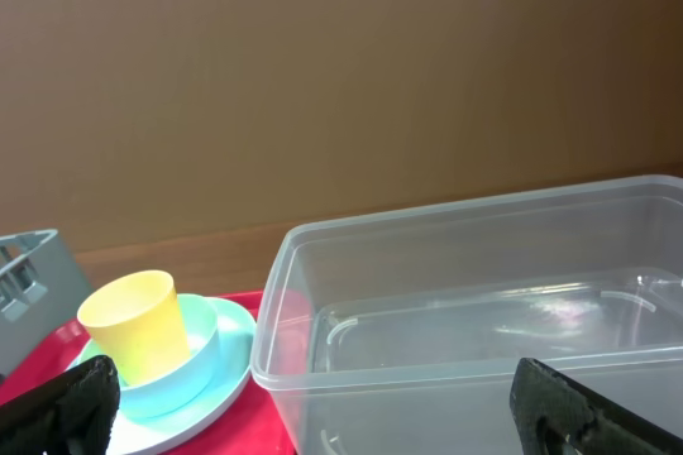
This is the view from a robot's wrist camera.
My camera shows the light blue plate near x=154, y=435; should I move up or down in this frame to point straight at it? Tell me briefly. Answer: Down, toward the light blue plate near x=154, y=435.
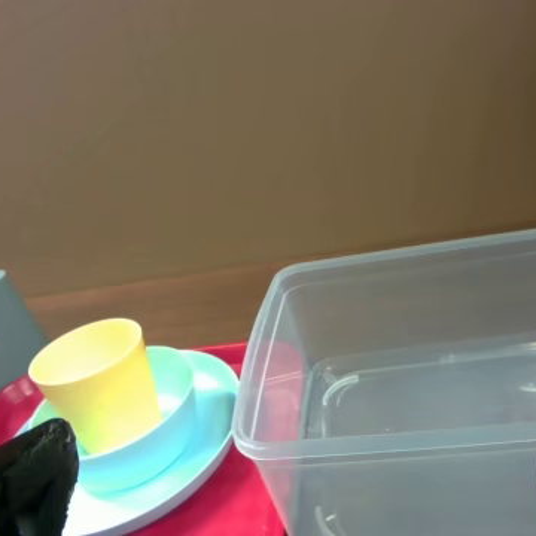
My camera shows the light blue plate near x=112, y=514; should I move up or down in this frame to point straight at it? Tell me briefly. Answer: Down, toward the light blue plate near x=112, y=514.
